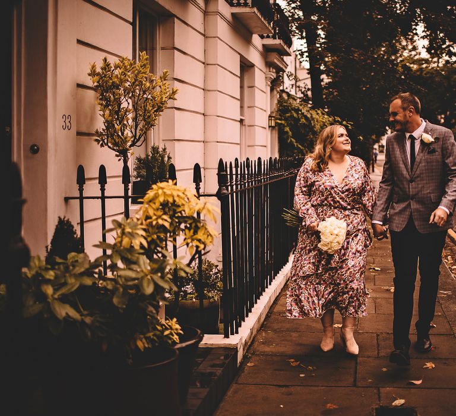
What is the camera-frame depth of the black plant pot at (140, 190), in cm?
726.6
